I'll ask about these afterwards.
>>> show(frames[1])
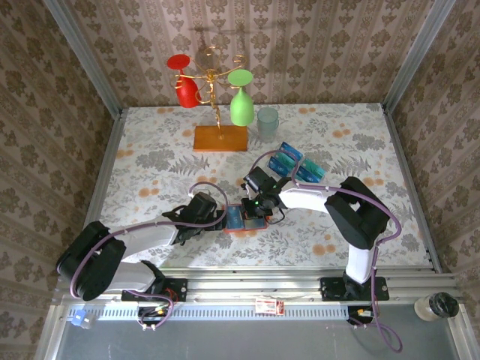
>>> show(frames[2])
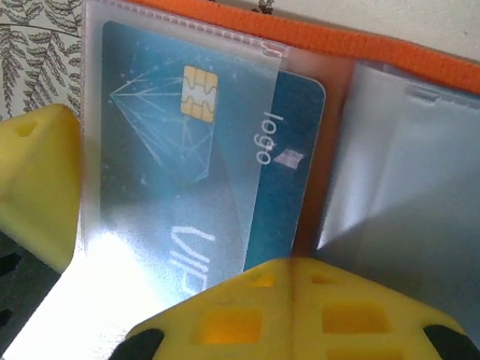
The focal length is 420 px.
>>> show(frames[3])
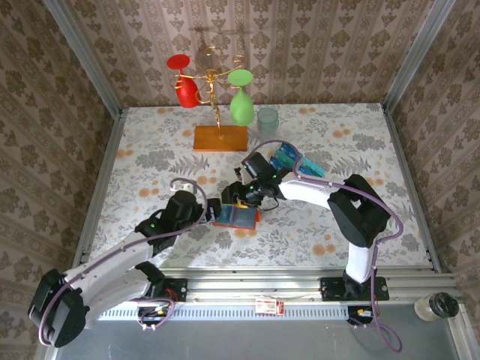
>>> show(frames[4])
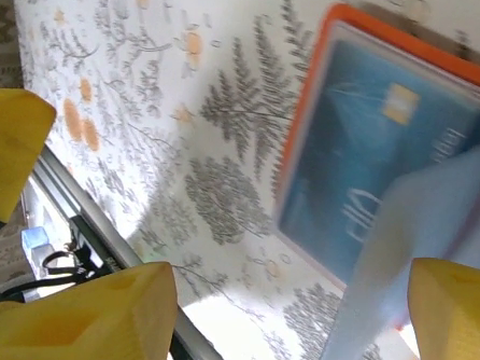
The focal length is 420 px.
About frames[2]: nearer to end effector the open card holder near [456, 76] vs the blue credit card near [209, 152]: the blue credit card
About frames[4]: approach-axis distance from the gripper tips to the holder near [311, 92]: 0.066 m
